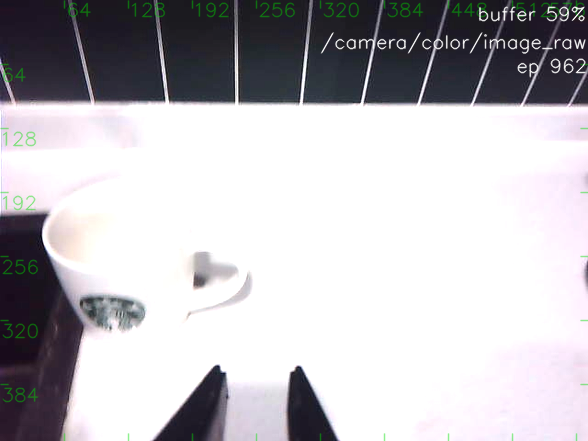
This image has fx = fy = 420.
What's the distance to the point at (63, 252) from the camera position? about 26.3 cm
